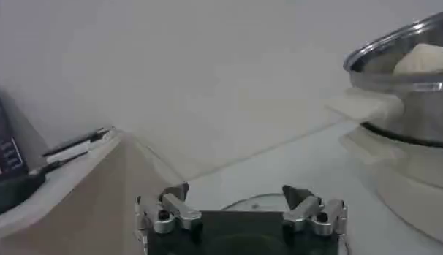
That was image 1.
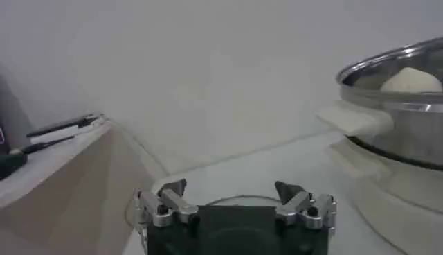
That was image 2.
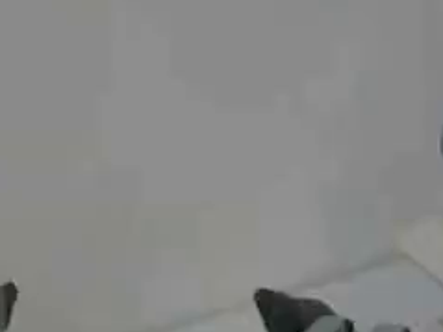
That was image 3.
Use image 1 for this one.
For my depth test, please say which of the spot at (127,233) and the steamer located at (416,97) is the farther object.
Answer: the spot at (127,233)
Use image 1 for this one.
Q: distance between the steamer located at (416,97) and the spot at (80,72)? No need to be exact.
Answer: 689 mm
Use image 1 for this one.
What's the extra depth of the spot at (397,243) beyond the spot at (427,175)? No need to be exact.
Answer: 54 mm
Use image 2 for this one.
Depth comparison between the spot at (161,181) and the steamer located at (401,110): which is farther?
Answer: the spot at (161,181)
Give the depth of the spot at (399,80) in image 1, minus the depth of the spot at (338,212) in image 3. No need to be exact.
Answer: -450 mm
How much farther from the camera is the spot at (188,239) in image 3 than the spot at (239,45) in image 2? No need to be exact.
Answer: 90 mm
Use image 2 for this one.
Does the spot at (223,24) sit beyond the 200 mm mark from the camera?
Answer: yep
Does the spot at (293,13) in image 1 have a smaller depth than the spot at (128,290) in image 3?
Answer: yep
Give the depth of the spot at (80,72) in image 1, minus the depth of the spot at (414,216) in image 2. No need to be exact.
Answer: 374 mm
